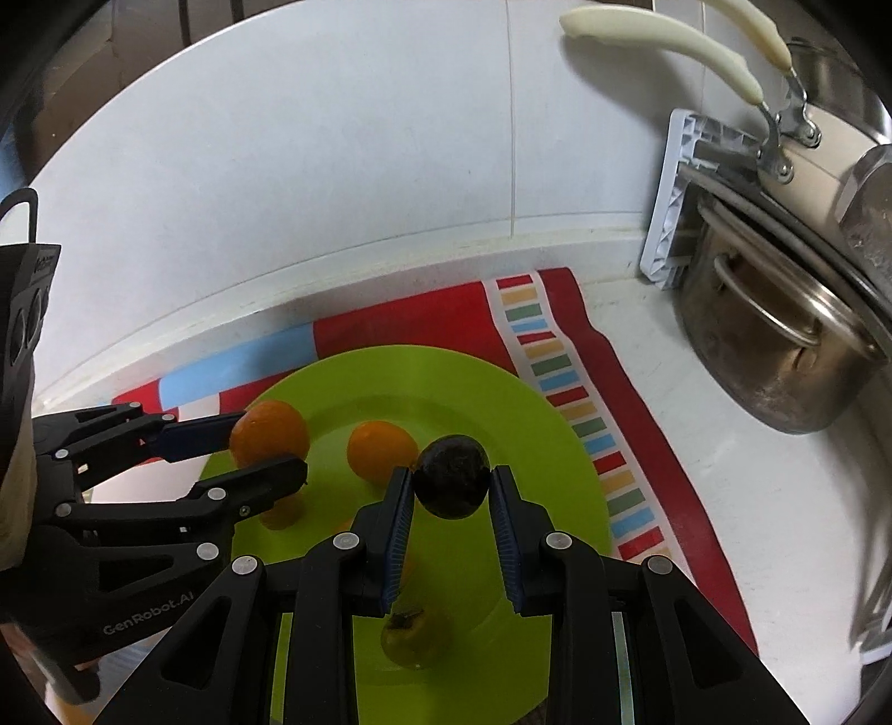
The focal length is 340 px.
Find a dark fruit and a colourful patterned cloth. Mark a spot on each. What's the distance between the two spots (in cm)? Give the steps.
Dark fruit: pixel (450, 477), depth ≈ 10.7 cm
Colourful patterned cloth: pixel (528, 323), depth ≈ 23.4 cm
Offset in the image plane ≈ 9.0 cm
Depth offset = 23.4 - 10.7 = 12.7 cm
Straight-line distance = sqrt(offset in the image plane^2 + depth offset^2) = sqrt(9.0^2 + 12.7^2) = 15.6 cm
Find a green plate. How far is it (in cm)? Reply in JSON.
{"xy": [490, 678], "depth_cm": 9.9}
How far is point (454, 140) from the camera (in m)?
0.177
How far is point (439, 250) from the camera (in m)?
0.231
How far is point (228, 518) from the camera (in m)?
0.090
